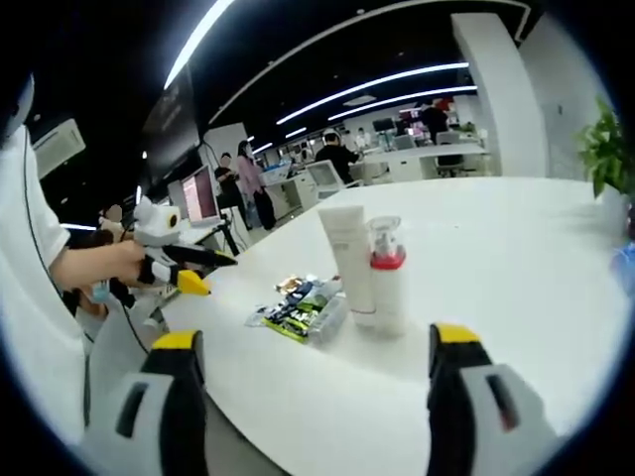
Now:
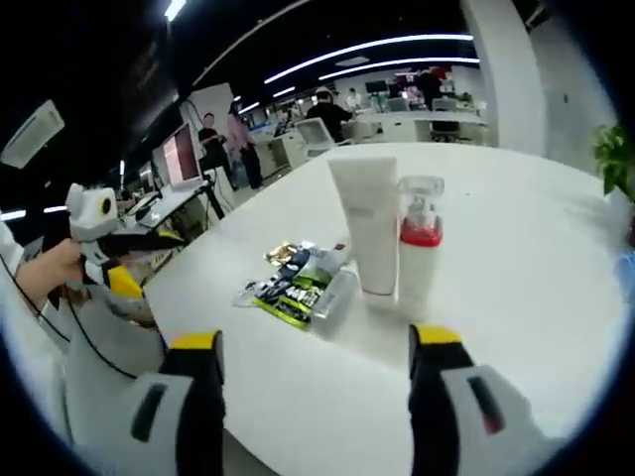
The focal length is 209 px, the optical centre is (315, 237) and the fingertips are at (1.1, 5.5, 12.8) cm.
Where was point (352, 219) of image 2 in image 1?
[337, 253]
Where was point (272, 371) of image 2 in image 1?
[275, 375]
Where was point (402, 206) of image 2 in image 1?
[370, 241]
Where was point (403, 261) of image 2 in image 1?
[375, 283]
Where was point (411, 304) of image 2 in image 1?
[388, 319]
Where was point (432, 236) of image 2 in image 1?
[395, 261]
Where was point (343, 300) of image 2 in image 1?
[336, 319]
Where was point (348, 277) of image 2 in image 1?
[341, 301]
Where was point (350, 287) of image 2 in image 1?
[343, 308]
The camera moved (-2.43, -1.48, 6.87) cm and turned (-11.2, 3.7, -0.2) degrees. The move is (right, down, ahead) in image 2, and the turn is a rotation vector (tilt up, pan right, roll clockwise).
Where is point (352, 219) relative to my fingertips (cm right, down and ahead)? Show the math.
In image 1: (337, 253)
Lens distortion: small
Corrected for the turn = (337, 253) rotated by (11.2, -3.7, 0.2) degrees = (323, 212)
Shift in x = 323 - 352 = -29 px
Pixels from centre = 323 - 315 = 8 px
Depth = (focal length · move right - pixels from centre · move ahead) / shift = (209 · (-2.43) - 8 · 6.87) / (-29) = (-507.87 - 54.96) / (-29) = -562.83 / (-29) = 19.4 cm
Right of the camera = (x - centre x) · depth / focal length = (352 - 315) · 19.4 / 209 = 3.4 cm
Down from the camera = (y - centre y) · depth / focal length = (219 - 237) · 19.4 / 209 = -1.7 cm
From the fingertips = (right, down, depth) - fingertips = (3.4, -1.7, 19.4) - (1.1, 5.5, 12.8) = (2.3, -7.2, 6.6) cm
Between the fingers? no
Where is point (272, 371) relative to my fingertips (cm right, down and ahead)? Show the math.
In image 1: (275, 375)
Lens distortion: too large to triangulate
Estimated depth ≈ 21.1 cm
Right of the camera ≈ -5.2 cm
Down from the camera ≈ 16.4 cm
From the fingertips = (right, down, depth) - fingertips = (-5.2, 16.4, 21.1) - (1.1, 5.5, 12.8) = (-6.3, 10.9, 8.3) cm
Between the fingers? no
